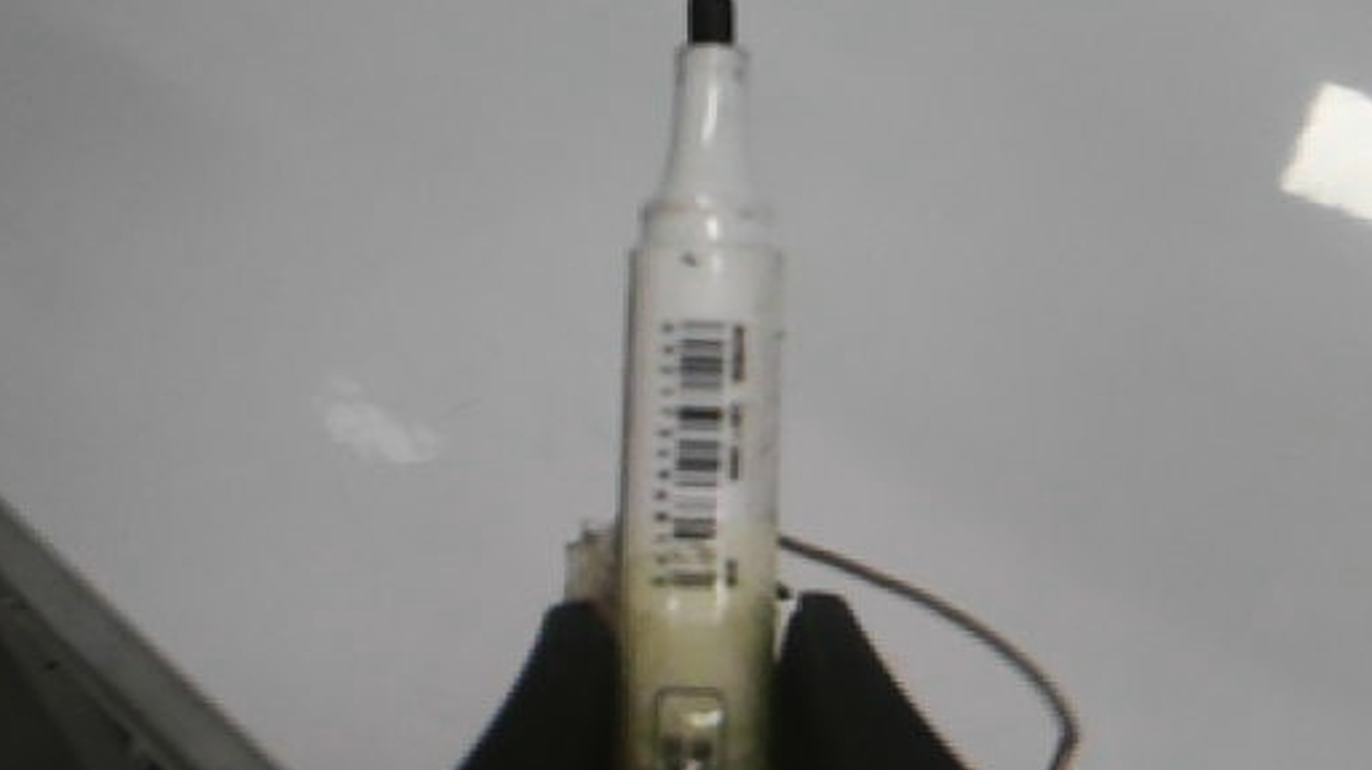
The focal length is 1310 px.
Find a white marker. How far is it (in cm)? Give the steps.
Location: (699, 506)
Opposite edges: (620, 494), (773, 495)
Span in the image = sqrt((773 - 620)^2 + (495 - 494)^2) = 153 px
Actual span ≈ 1.2 cm
Depth = focal length * actual span / span in the image = 1310 * 1.2 / 153 = 10.3 cm
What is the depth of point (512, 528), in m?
0.39
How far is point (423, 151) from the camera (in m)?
0.43
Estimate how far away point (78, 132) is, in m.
0.49
